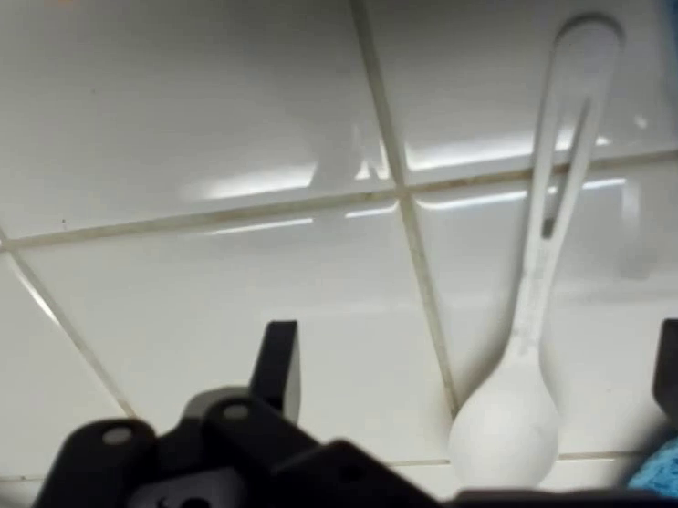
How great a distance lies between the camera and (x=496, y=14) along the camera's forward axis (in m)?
0.126

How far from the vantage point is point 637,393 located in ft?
0.623

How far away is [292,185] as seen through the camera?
0.523 ft

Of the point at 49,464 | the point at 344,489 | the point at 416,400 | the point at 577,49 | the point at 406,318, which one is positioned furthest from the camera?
the point at 49,464

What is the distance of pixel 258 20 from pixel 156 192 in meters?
0.054

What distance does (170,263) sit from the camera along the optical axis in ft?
0.597

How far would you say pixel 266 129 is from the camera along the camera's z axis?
15.0 cm

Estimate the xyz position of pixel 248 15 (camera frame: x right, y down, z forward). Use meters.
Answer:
(-0.018, -0.047, 0.133)

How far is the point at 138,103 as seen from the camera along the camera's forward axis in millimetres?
150

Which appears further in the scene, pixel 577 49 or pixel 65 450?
pixel 577 49

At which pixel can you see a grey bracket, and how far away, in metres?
[219, 497], 0.114 metres

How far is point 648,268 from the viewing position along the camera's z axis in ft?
0.526

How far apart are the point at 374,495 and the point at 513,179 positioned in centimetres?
8.6

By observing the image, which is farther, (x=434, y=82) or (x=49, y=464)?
(x=49, y=464)

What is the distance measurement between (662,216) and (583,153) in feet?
0.084

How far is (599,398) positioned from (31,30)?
174mm

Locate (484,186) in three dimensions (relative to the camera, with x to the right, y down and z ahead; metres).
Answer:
(0.033, -0.015, 0.152)

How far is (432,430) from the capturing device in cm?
21.5
